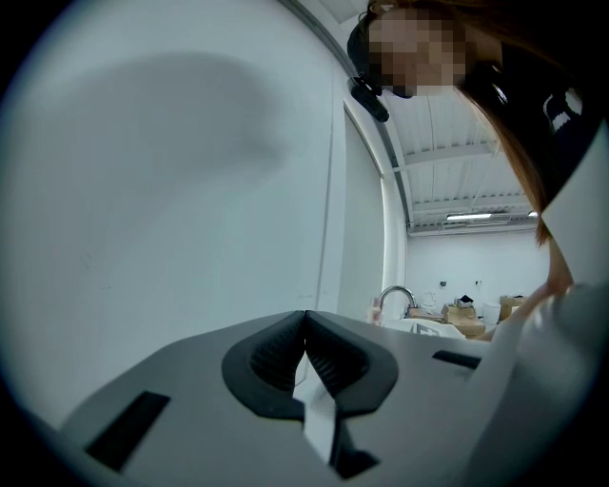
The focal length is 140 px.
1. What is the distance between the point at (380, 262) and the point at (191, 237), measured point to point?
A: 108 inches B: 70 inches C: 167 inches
B: 70 inches
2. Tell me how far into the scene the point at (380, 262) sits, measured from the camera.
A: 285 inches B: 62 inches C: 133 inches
B: 62 inches
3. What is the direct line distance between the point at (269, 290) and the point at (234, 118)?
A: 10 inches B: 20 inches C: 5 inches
A: 10 inches
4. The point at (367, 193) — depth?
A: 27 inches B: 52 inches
B: 52 inches
